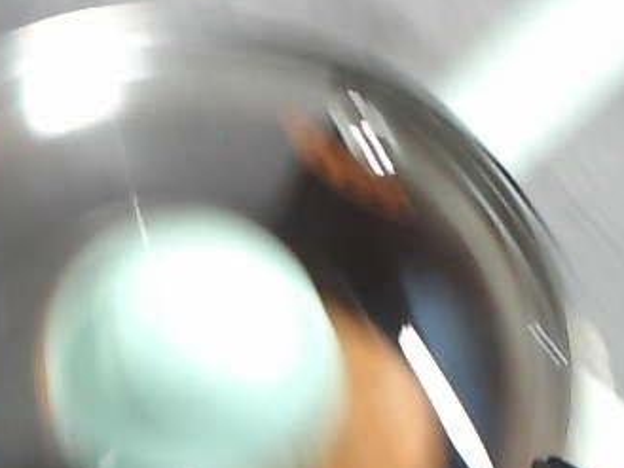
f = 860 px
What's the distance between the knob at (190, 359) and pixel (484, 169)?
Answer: about 88 mm
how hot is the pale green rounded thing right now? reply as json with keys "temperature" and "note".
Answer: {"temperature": null, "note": "can't tell temperature from a photo"}
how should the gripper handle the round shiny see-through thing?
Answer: go gently and keep a steady grip, since it looks smooth and could be breakable.
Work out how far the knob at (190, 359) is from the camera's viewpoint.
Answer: about 134 mm
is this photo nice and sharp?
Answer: no, it's quite blurry, and there are bright reflections on the shiny surface.
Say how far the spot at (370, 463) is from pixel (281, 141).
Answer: about 74 mm
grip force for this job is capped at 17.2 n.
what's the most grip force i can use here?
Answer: 17.2 n
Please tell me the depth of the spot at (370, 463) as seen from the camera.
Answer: about 175 mm
